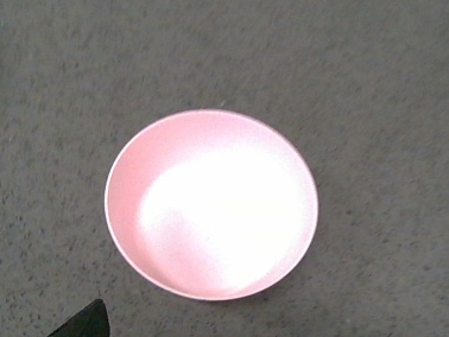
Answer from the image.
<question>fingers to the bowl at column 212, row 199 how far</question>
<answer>About 222 millimeters.</answer>
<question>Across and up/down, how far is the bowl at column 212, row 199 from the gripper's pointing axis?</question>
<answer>Left by 38 millimeters, then down by 85 millimeters.</answer>
